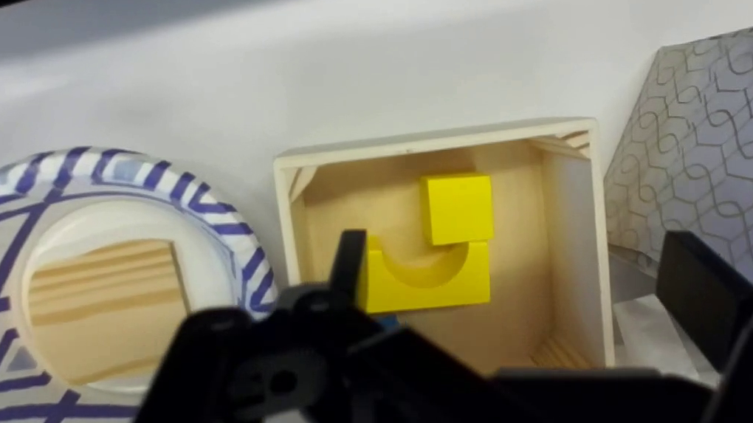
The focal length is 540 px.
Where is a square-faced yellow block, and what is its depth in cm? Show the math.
Pixel: (455, 193)
Opposite edges: (422, 211), (491, 206)
Size in the image = √((491 - 422)² + (211 - 206)²) = 69 px
Actual size ≈ 3.1 cm
Depth = focal length · actual size / size in the image = 540 · 3.1 / 69 = 24.3 cm
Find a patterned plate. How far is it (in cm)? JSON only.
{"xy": [9, 409], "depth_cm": 23.7}
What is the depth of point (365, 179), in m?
0.268
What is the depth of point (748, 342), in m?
0.095
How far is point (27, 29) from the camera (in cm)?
24.5
